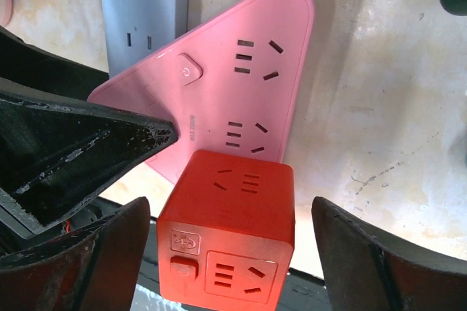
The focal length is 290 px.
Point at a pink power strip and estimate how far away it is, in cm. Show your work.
Pixel: (214, 84)
Opposite edges: (189, 32), (264, 160)
Size in pixels = √((264 − 189)² + (160 − 32)²) = 148 px
Real size ≈ 7.5 cm
Distance from the camera = focal length × real size / size in pixels = 290 × 7.5 / 148 = 14.7 cm
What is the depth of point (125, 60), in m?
0.177
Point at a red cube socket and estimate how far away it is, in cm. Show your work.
Pixel: (225, 220)
Opposite edges: (158, 221), (293, 245)
Size in pixels = √((293 − 158)² + (245 − 221)²) = 137 px
Real size ≈ 5.6 cm
Distance from the camera = focal length × real size / size in pixels = 290 × 5.6 / 137 = 11.9 cm
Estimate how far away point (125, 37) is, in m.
0.171
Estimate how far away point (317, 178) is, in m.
0.190
